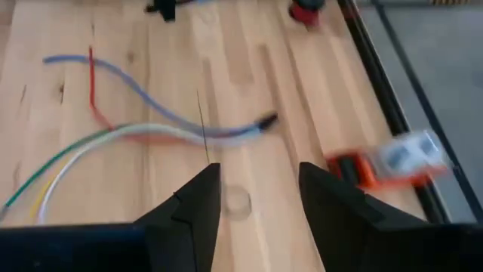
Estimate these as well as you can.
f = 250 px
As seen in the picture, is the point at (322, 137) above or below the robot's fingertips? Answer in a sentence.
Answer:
The point at (322, 137) appears above the robot's fingertips in the picture.
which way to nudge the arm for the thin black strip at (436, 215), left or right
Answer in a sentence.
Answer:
It's right for the thin black strip at (436, 215).
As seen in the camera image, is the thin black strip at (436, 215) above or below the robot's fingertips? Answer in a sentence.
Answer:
In the camera image, the thin black strip at (436, 215) is below the robot's fingertips.
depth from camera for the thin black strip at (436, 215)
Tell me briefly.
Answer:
Somewhere near 0.385 m.
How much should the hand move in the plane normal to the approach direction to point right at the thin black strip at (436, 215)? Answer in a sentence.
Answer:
You'd move 0.301 m to the right and 0.201 m down.
